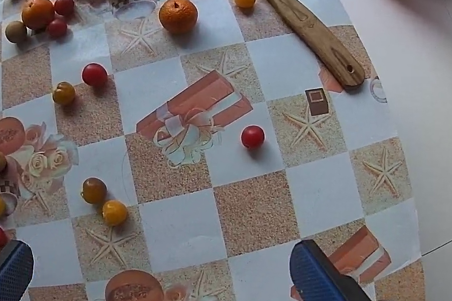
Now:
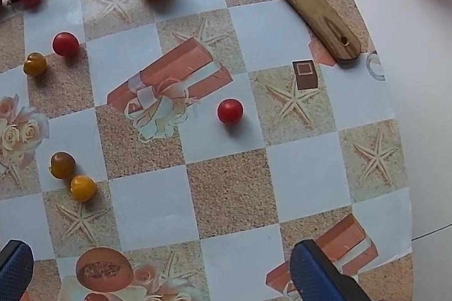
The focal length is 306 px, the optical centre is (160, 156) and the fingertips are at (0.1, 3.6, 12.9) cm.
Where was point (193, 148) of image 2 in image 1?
[219, 172]
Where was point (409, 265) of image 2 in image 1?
[420, 269]
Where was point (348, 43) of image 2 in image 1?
[353, 70]
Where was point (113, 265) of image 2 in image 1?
[144, 287]
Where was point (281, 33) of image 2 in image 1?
[293, 64]
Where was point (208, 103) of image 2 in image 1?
[232, 130]
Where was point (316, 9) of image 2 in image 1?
[324, 41]
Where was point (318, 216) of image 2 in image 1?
[335, 230]
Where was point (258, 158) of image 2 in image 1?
[278, 179]
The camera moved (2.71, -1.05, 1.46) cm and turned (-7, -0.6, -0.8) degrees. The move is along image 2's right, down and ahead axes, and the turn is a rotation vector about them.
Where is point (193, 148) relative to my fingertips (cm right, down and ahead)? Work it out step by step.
In image 1: (219, 172)
Lens distortion: small
Without the rotation = (219, 172) rotated by (7, 0.6, 0.8) degrees = (222, 135)
Disparity in x = 222 - 193 = 29 px
Pixels from centre = 222 - 160 = 62 px
Depth = (focal length × move right - pixels from centre × move ahead) / disparity = (306 × 2.71 - 62 × 1.46) / 29 = (829.26 - 90.52) / 29 = 738.74 / 29 = 25.5 cm
Right of the camera = (x - centre x) × depth / focal length = (193 - 160) × 25.5 / 306 = 2.8 cm
Down from the camera = (y - centre y) × depth / focal length = (148 - 156) × 25.5 / 306 = -0.7 cm
From the fingertips = (right, down, depth) - fingertips = (2.8, -0.7, 25.5) - (0.1, 3.6, 12.9) = (2.7, -4.3, 12.6) cm
Would the fingertips close on that exact spot? no
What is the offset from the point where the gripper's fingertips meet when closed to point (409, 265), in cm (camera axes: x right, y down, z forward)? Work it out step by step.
In image 1: (420, 269)
Lens distortion: too large to triangulate
Depth ≈ 20.0 cm
Right of the camera ≈ 23.2 cm
Down from the camera ≈ 10.2 cm
From the fingertips = (right, down, depth) - fingertips = (23.2, 10.2, 20.0) - (0.1, 3.6, 12.9) = (23.1, 6.6, 7.1) cm
Would the fingertips close on that exact spot? no
